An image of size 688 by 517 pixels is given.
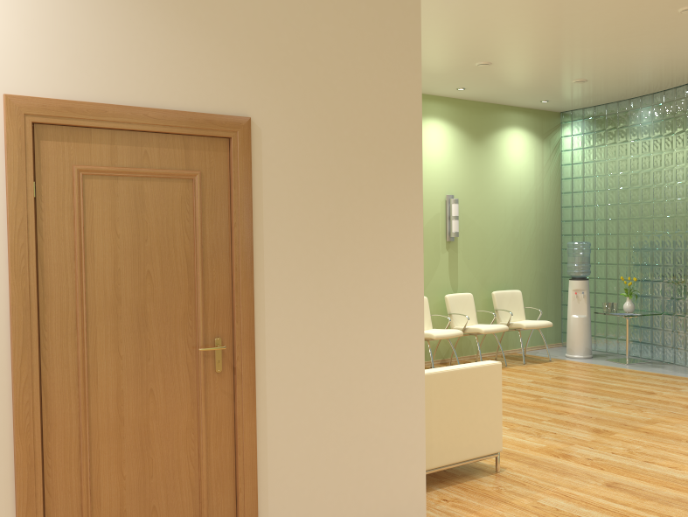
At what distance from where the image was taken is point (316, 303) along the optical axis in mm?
3755

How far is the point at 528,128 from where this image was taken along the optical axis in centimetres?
1062

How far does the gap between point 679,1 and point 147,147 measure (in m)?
4.51

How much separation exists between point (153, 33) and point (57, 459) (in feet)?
5.81

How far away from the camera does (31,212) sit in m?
2.99

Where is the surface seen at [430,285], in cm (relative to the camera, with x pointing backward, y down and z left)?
(-962, 34, -108)

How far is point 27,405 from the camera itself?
2.99 meters

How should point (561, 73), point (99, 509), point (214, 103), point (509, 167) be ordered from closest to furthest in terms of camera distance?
point (99, 509), point (214, 103), point (561, 73), point (509, 167)

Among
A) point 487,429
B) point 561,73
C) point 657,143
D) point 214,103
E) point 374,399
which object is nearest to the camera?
point 214,103

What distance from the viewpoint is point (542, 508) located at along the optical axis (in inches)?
174

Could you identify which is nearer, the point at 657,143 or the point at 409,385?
the point at 409,385

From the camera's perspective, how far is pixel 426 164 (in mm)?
9556

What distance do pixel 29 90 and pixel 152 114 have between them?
48 cm

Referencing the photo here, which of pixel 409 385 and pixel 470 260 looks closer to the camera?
pixel 409 385

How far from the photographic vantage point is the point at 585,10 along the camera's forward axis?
6076 millimetres

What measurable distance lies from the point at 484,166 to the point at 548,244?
1.63 m

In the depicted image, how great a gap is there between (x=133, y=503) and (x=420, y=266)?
1840mm

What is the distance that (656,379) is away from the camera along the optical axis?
8.38 m

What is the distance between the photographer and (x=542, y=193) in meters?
10.8

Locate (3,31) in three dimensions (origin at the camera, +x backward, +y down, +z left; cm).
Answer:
(-295, -84, 127)

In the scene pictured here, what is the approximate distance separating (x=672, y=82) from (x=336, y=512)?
7.21m

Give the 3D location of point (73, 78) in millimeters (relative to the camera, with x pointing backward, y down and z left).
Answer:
(-3094, -707, 1061)

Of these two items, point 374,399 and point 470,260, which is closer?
point 374,399
